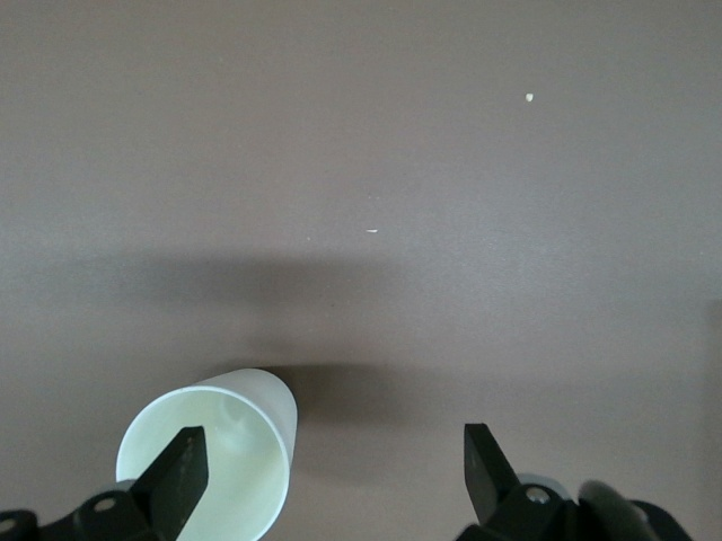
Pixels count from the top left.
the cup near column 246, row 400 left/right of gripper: left
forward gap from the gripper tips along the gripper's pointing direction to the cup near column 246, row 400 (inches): 1.1
